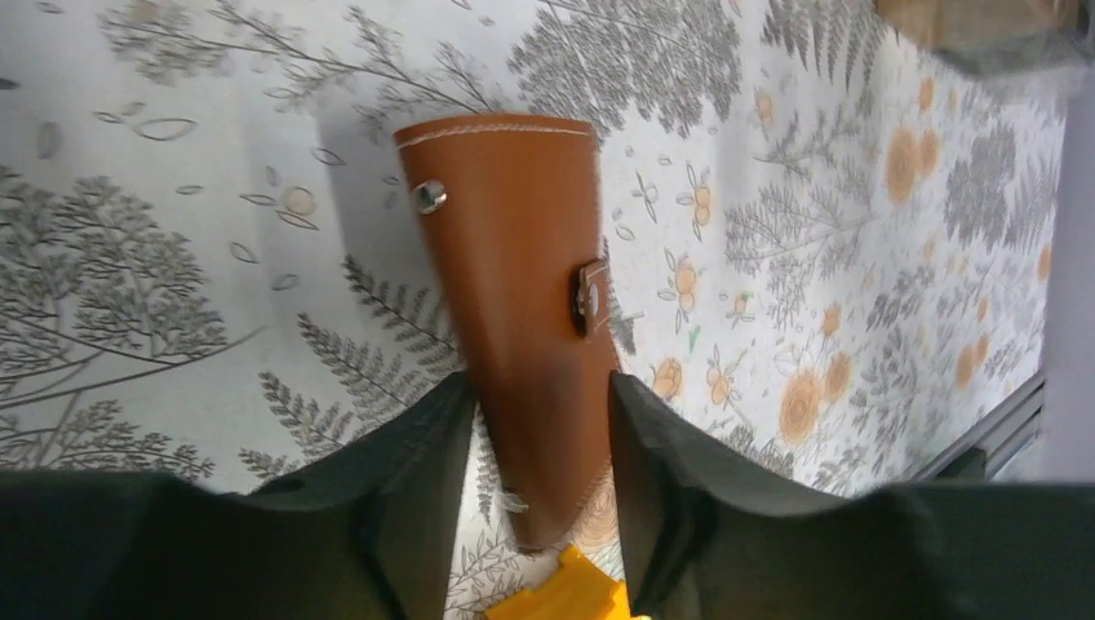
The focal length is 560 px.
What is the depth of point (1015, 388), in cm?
56.7
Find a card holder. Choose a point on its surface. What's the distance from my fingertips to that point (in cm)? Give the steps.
Where the fingertips would meet: pixel (541, 386), depth: about 14.9 cm
Card holder: pixel (517, 311), depth: about 13.3 cm
Forward = object depth - fingertip depth = 13.3 - 14.9 = -1.6 cm
Right of the fingertips: about -0.6 cm
Down from the fingertips: about -2.0 cm
Total distance = sqrt(forward^2 + right^2 + down^2) = sqrt((-1.6)^2 + (-0.6)^2 + (-2.0)^2) = 2.6 cm
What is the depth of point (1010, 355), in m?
0.541
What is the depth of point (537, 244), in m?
0.133
